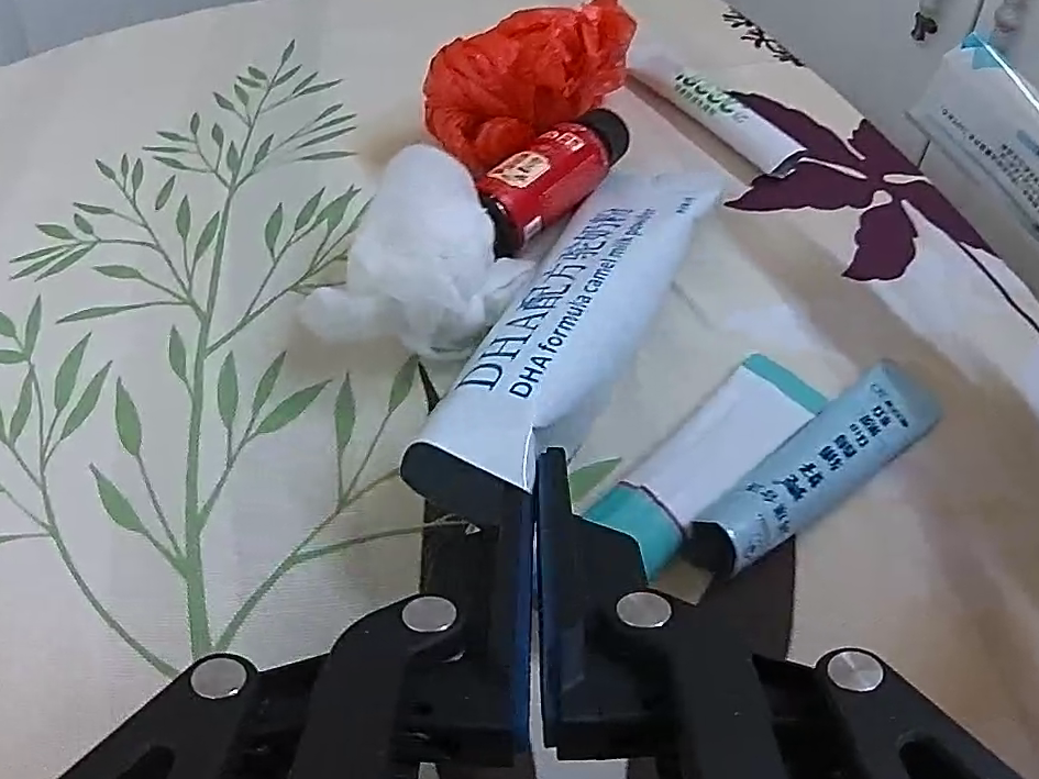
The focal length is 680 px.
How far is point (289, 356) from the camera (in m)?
0.165
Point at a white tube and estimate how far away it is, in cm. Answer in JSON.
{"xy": [532, 389], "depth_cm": 12.4}
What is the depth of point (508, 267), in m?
0.165
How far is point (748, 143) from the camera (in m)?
0.228
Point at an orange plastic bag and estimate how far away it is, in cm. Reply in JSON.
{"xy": [544, 67], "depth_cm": 20.0}
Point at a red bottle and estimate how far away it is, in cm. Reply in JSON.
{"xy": [544, 180], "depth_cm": 18.5}
